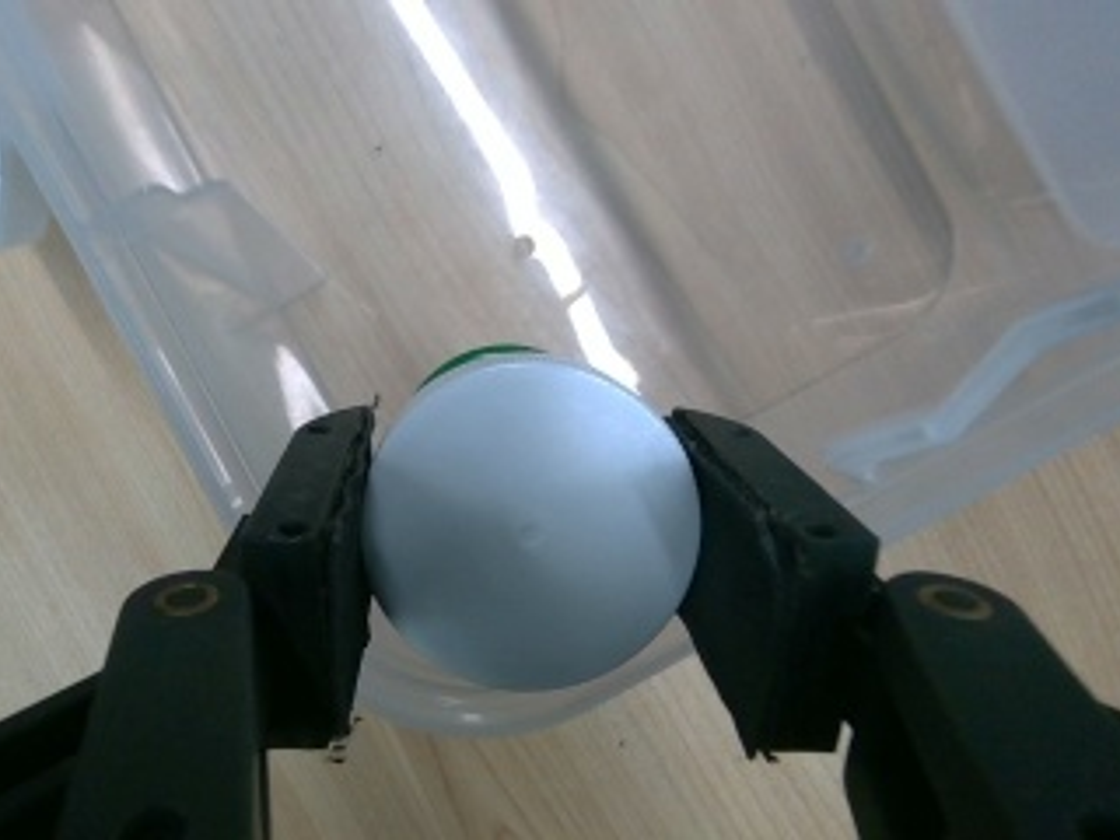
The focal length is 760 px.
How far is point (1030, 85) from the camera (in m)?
0.209
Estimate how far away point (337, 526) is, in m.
0.077
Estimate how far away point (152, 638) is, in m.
0.063
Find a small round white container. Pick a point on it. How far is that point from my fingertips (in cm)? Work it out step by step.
Where the fingertips would meet: at (513, 463), depth ≈ 11.2 cm
Small round white container: at (526, 526), depth ≈ 8.4 cm
Forward = object depth - fingertip depth = 8.4 - 11.2 = -2.8 cm
Right of the fingertips ≈ -0.1 cm
Down from the fingertips ≈ 0.5 cm
Straight-line distance = √(forward² + right² + down²) = √((-2.8)² + (-0.1)² + 0.5²) = 2.8 cm
